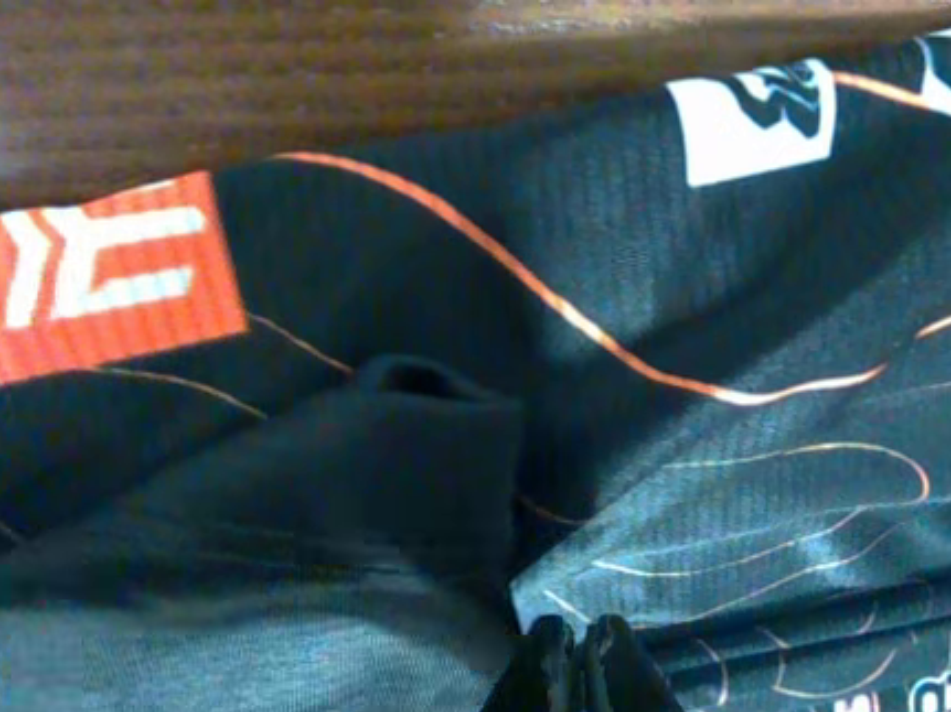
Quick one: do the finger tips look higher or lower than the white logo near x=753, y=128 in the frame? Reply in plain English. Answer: The finger tips are lower in the frame.
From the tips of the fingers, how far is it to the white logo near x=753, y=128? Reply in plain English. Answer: The gap between the jaw tips and the white logo near x=753, y=128 is about 69 millimetres.
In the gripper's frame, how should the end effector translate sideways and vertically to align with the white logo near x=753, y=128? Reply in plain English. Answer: The alignment correction needed for the white logo near x=753, y=128 in gripper coordinates is 21 millimetres to the right and 64 millimetres up.
